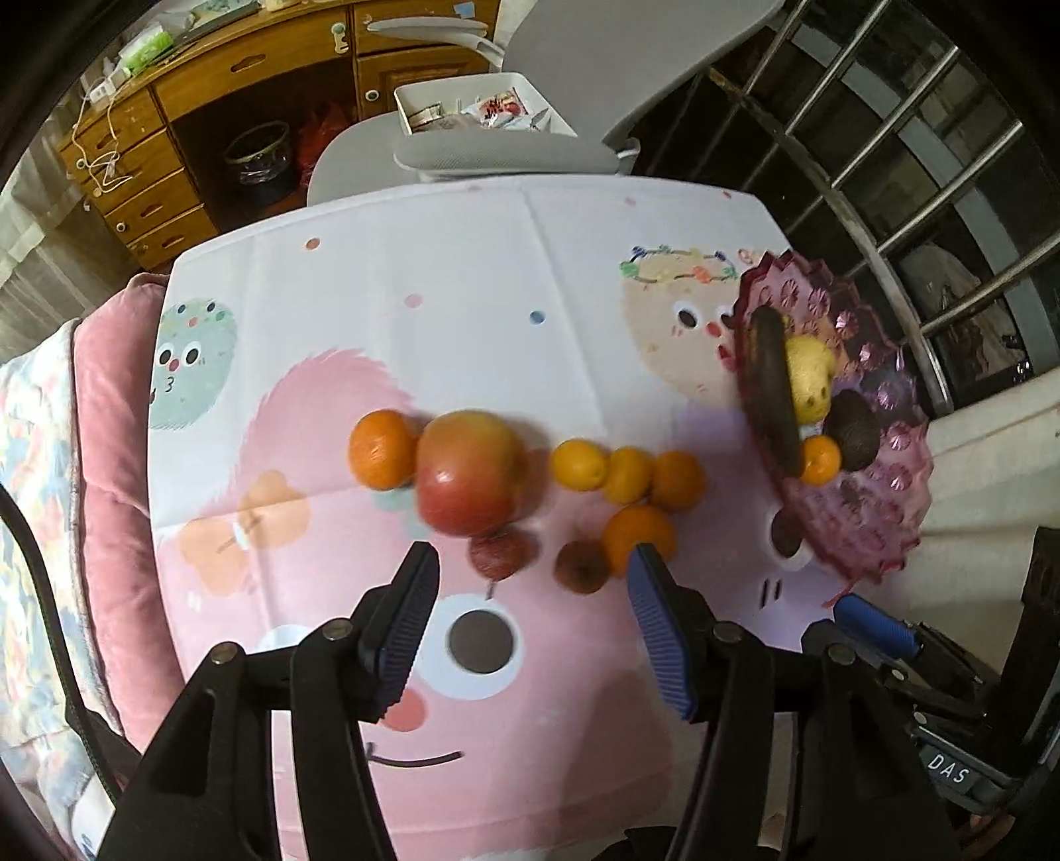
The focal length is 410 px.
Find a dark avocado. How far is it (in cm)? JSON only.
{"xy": [852, 422], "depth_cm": 25.8}
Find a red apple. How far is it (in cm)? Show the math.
Location: (472, 470)
Opposite edges: (468, 536), (475, 411)
Span in pixels = √((475 − 468)² + (536 − 411)²) = 125 px
Real span ≈ 6.3 cm
Depth = focal length × real span ÷ span in pixels = 410 × 6.3 ÷ 125 = 20.7 cm
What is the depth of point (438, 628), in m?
0.224
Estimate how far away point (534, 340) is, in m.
0.279
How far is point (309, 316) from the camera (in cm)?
25.7
